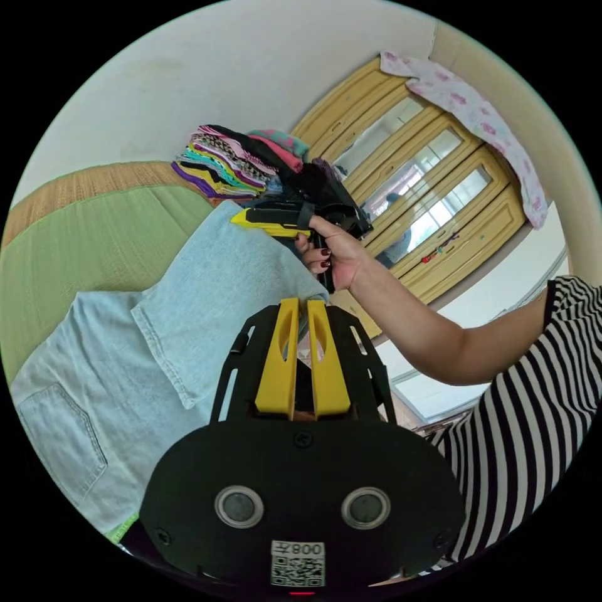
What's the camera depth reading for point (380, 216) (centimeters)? 124.3 cm
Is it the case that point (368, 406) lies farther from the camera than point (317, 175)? No
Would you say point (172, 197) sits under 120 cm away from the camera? Yes
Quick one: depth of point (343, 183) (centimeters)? 120.3 cm
